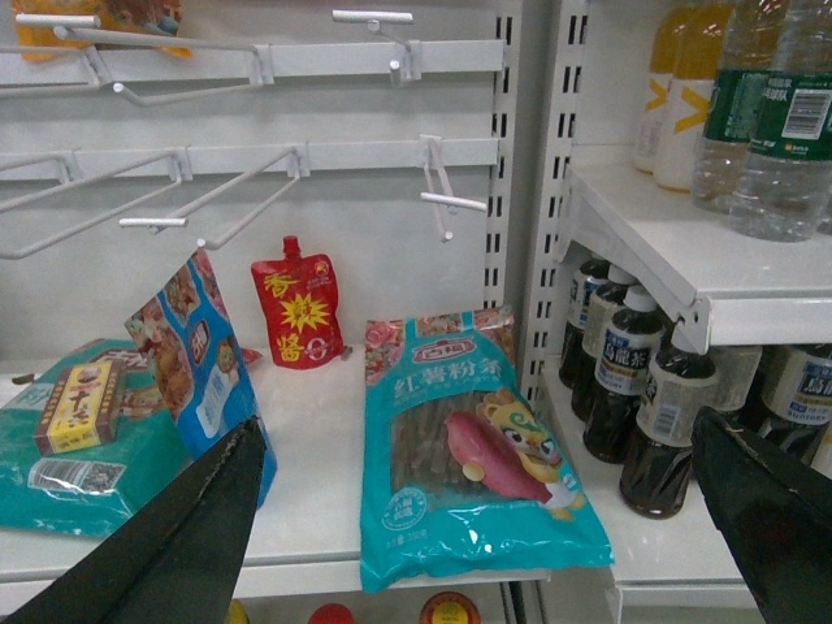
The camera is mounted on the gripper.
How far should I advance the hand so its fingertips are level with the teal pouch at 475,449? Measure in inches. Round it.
11 in
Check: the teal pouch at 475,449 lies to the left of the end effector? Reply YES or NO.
NO
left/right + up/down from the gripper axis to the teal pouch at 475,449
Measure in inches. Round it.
right: 1 in and down: 11 in
